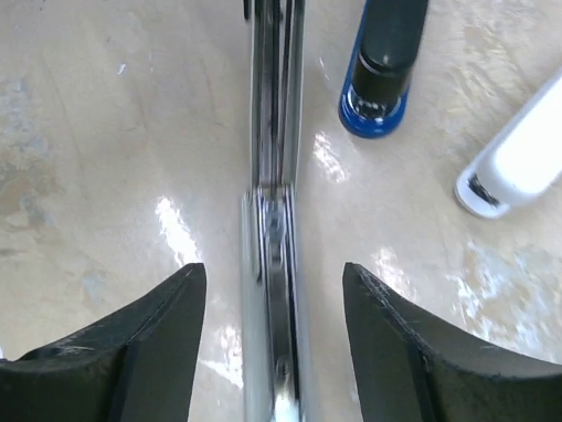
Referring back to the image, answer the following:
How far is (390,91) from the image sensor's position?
202 millimetres

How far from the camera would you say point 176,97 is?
0.867 feet

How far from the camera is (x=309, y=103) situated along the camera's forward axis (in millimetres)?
255

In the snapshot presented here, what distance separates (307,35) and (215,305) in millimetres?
167

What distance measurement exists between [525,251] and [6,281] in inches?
11.66

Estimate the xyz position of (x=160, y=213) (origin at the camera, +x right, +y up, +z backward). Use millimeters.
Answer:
(-70, -2, -253)

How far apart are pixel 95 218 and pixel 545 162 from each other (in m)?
0.236

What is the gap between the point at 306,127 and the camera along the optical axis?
0.828ft

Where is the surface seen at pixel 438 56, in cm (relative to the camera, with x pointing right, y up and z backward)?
(9.1, 8.9, -25.2)

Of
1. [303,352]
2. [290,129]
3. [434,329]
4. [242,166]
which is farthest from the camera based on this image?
[242,166]

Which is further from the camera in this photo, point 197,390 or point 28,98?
point 28,98

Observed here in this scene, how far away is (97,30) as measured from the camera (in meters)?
0.278

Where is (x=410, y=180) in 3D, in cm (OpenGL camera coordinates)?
(7.1, 1.7, -24.1)

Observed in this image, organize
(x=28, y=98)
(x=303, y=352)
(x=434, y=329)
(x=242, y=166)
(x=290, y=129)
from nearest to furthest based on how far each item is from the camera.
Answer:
(x=434, y=329), (x=290, y=129), (x=303, y=352), (x=242, y=166), (x=28, y=98)

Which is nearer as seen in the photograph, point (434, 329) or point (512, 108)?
point (434, 329)

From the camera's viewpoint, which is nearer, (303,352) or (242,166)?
(303,352)

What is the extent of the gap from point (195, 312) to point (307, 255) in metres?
0.116

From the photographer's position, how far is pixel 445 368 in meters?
0.061

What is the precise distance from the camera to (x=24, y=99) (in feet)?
0.901

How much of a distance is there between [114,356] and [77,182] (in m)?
0.217

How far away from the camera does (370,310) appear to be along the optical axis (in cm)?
10.6

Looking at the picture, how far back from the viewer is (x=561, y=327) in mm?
221

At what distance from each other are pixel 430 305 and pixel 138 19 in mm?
246
